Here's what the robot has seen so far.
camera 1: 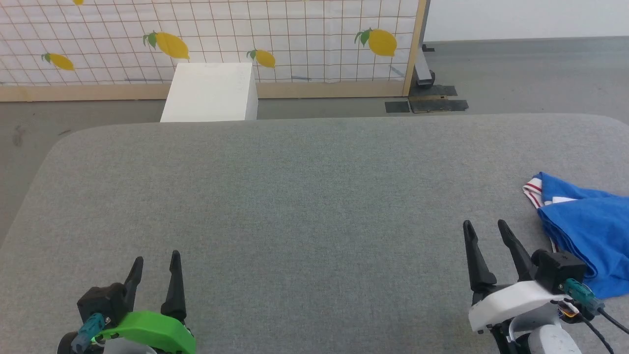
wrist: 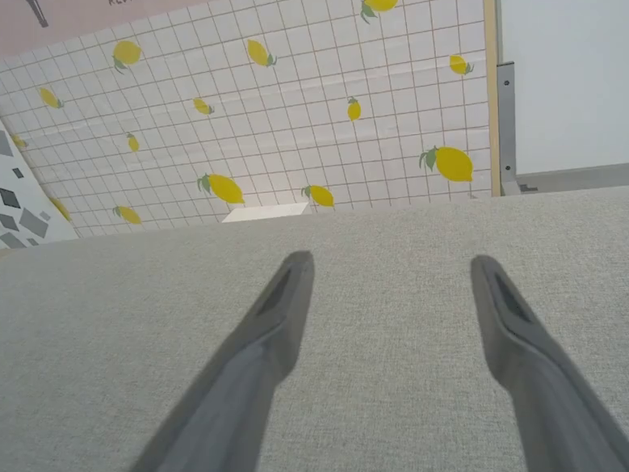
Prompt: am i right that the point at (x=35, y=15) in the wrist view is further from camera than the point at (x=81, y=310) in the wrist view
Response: yes

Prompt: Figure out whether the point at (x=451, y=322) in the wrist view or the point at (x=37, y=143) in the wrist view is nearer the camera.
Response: the point at (x=451, y=322) in the wrist view

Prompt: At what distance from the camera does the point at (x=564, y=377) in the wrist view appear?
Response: 6.9 cm

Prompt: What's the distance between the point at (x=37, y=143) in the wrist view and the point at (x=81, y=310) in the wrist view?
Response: 103.6 cm

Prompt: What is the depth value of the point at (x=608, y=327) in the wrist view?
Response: 21.2 cm

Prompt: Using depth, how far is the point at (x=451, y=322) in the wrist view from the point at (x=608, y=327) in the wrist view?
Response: 9.3 cm

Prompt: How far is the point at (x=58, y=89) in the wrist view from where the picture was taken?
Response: 108.9 cm

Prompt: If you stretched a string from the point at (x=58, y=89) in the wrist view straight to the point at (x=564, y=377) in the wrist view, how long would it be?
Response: 129.6 cm

